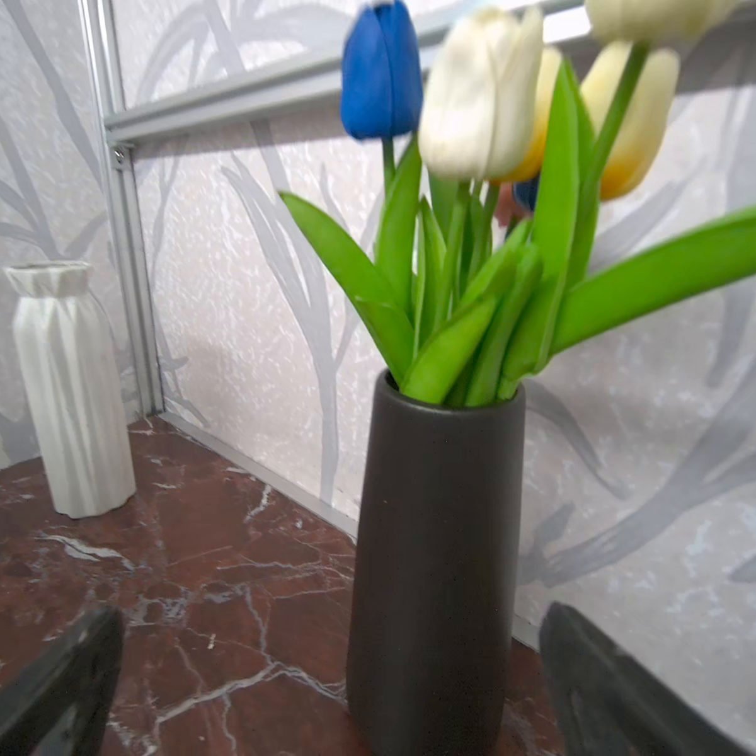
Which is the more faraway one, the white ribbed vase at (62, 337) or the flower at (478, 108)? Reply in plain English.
Checking the white ribbed vase at (62, 337) against the flower at (478, 108), the farther from the camera turns out to be the white ribbed vase.
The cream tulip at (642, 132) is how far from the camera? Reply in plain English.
Along the camera's viewing axis, the cream tulip at (642, 132) is 133 mm out.
